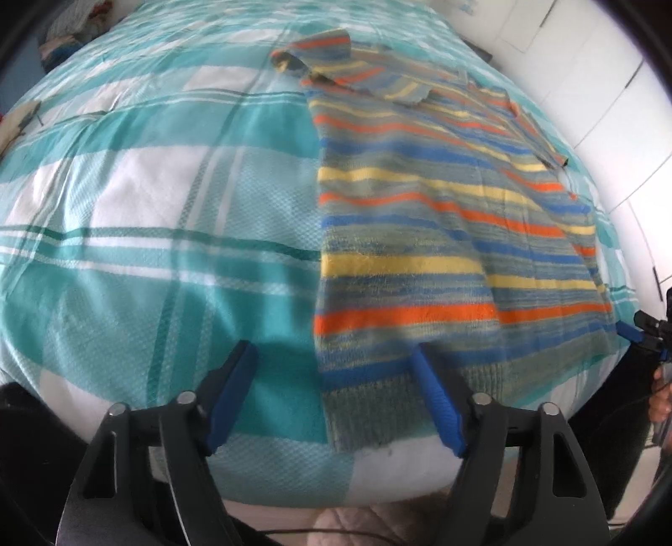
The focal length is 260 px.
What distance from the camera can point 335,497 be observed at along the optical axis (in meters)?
0.091

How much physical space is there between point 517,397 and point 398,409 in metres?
0.088

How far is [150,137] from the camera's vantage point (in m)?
0.143

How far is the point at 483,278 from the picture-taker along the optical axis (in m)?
0.128

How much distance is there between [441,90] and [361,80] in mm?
129

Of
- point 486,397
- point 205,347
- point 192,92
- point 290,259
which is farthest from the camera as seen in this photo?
point 192,92

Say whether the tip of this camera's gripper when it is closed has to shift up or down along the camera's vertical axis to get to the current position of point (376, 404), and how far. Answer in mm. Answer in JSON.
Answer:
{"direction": "down", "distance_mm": 22}

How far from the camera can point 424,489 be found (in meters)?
0.100

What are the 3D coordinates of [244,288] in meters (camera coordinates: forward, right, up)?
(0.117, -0.041, -0.005)

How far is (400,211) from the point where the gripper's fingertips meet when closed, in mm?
83

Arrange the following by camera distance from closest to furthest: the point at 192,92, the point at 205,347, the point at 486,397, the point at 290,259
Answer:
the point at 486,397, the point at 205,347, the point at 290,259, the point at 192,92

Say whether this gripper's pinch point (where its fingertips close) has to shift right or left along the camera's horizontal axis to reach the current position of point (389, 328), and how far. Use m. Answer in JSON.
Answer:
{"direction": "right", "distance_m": 0.027}

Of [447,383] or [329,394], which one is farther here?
[329,394]

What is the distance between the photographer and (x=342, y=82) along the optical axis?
0.675 feet

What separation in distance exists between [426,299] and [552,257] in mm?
159

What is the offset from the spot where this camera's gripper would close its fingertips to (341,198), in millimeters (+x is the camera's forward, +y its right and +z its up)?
(12, 6, 80)

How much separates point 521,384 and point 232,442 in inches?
6.62

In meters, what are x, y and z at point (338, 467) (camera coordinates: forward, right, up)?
(0.095, 0.003, -0.085)

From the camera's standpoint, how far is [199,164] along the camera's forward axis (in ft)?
0.461

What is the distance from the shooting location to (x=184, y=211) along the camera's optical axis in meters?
0.125

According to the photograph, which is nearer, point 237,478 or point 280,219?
point 237,478

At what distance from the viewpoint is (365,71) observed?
236mm

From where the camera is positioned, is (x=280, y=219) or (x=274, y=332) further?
(x=280, y=219)

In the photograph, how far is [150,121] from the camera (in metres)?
0.151

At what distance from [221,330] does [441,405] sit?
9.5 centimetres

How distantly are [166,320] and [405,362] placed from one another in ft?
0.373

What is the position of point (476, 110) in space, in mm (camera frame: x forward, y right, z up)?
(259, 196, 230)
